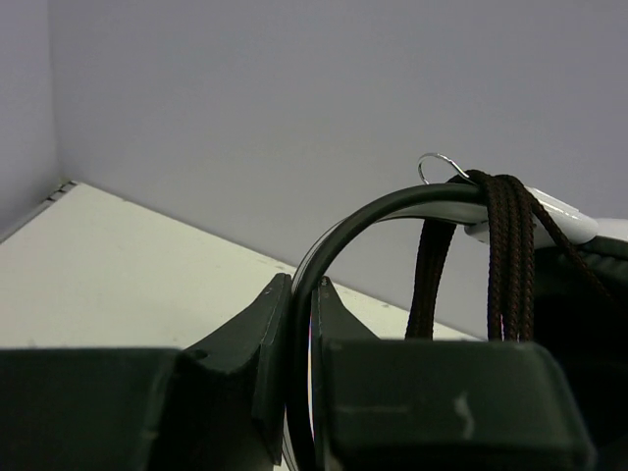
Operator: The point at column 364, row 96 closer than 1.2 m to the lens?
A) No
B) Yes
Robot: B)
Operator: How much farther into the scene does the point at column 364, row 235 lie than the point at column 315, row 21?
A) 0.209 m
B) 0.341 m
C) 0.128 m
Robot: A)
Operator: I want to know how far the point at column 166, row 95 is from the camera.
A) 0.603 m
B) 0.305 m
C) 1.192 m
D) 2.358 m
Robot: A)
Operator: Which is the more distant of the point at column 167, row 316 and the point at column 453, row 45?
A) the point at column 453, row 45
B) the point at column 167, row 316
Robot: B)
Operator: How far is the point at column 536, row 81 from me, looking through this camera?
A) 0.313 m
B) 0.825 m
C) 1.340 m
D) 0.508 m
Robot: D)
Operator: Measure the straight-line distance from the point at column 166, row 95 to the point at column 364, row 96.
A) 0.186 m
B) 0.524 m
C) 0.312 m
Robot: C)
